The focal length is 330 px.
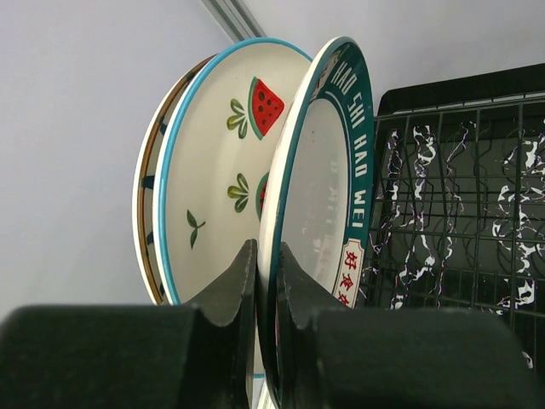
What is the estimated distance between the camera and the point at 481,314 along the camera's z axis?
0.034m

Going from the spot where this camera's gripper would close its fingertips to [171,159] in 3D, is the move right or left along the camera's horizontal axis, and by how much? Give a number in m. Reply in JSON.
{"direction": "left", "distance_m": 0.041}

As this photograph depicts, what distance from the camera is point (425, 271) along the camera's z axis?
0.437 m

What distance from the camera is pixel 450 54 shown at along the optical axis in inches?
16.27

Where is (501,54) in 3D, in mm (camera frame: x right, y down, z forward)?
(273, -184, 394)

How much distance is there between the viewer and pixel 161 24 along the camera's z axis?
0.354 metres

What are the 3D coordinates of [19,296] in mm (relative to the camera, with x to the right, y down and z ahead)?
(-205, 72, 264)

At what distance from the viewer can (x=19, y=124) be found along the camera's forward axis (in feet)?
0.849

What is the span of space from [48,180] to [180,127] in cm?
20.3

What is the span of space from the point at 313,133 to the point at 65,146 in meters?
0.224

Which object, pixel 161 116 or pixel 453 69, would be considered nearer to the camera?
pixel 161 116

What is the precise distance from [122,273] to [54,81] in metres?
0.184

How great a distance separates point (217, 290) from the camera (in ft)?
0.294

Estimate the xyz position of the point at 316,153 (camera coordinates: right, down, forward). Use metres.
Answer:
(0.026, -0.033, 0.206)

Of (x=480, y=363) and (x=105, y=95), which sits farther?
(x=105, y=95)

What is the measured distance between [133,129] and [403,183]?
382 mm

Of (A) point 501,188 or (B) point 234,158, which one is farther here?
(A) point 501,188

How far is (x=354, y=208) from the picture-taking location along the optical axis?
26.4cm

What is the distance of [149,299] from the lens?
358 mm

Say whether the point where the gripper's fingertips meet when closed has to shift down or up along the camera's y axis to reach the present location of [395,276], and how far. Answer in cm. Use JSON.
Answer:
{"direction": "down", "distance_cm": 7.5}

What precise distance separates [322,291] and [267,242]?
30 millimetres

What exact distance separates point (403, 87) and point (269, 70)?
35.4 cm

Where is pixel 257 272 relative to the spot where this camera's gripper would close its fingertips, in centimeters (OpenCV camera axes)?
(-0.4, 0.3, -3.5)

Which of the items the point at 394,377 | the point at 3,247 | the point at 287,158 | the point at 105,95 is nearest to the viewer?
the point at 394,377

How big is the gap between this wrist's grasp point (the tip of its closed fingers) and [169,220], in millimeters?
45

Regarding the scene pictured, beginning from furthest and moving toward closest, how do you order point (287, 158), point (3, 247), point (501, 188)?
point (501, 188) → point (3, 247) → point (287, 158)

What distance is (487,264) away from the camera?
15.91 inches
